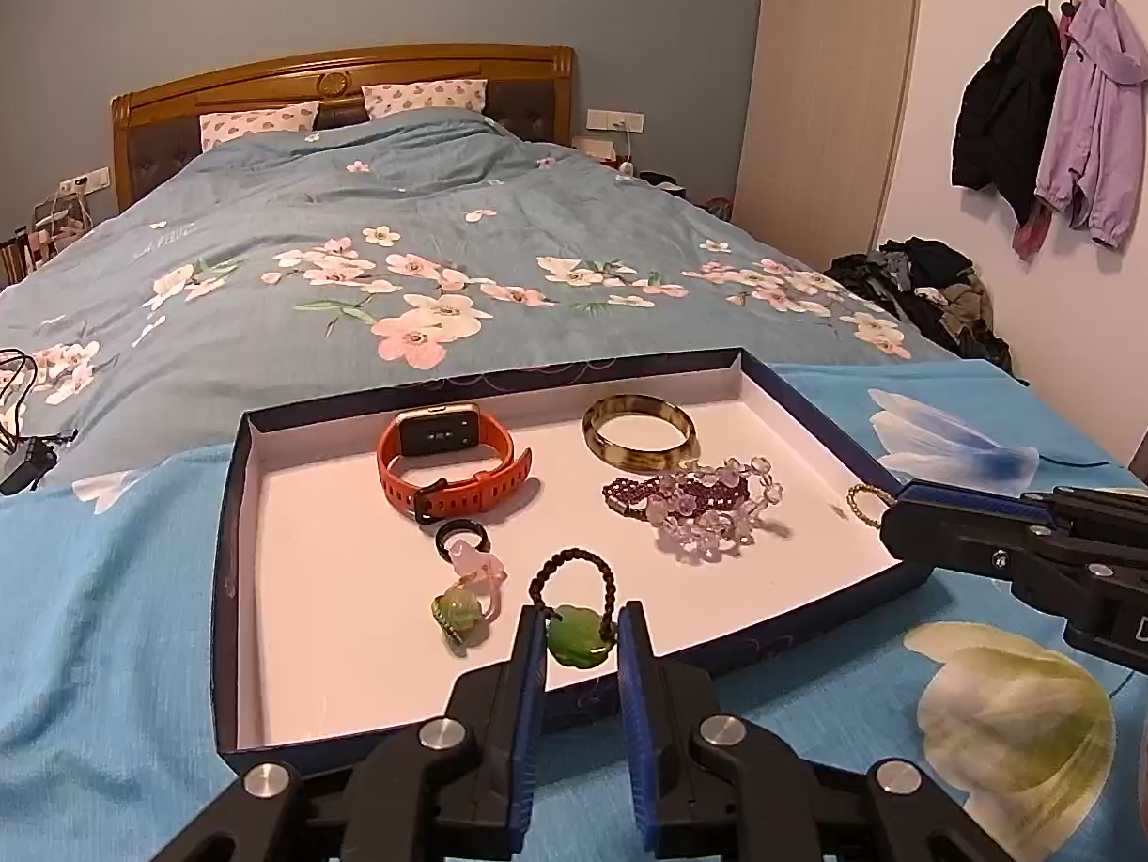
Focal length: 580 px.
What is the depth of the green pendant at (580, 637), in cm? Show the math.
Actual size ≈ 1.4 cm
Edge pixels: (580, 607), (580, 668)
Apparent size = 668 − 607 = 61 px
Distance = focal length × actual size / apparent size = 580 × 1.4 / 61 = 13.3 cm
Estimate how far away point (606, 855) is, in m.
0.147
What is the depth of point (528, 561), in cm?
24.0
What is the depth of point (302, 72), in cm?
152.1
